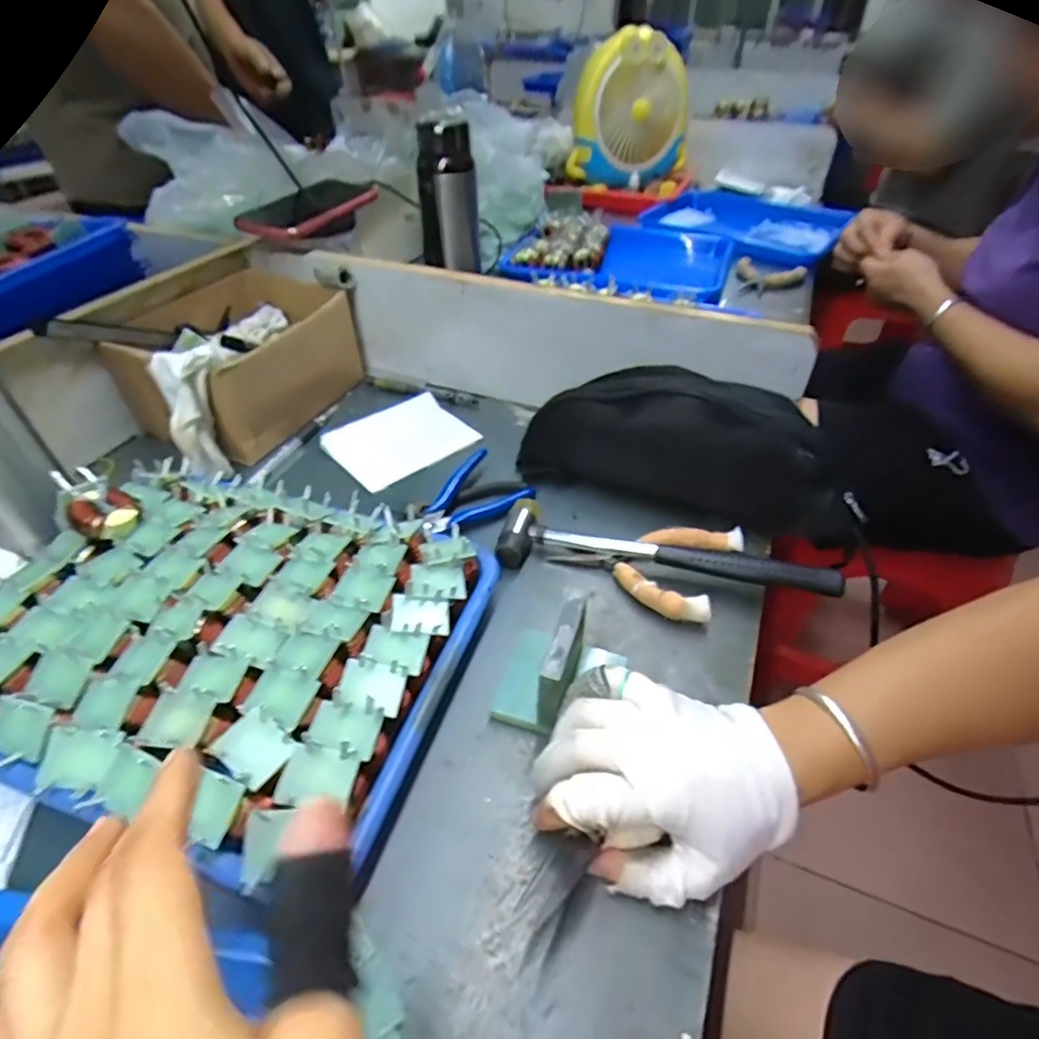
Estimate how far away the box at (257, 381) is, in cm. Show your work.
Opposite edges: (135, 420), (347, 295)
Actual size: about 25.5 cm
Apparent size = sqrt((347 - 135)^2 + (420 - 295)^2) = 246 px
Focal length: about 580 px
Depth = focal length * actual size / apparent size = 580 * 25.5 / 246 = 60.1 cm
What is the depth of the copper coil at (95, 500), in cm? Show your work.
Opposite edges: (49, 472), (133, 529)
Actual size: about 7.3 cm
Apparent size = sqrt((133 - 49)^2 + (529 - 472)^2) = 102 px
Depth = focal length * actual size / apparent size = 580 * 7.3 / 102 = 41.5 cm
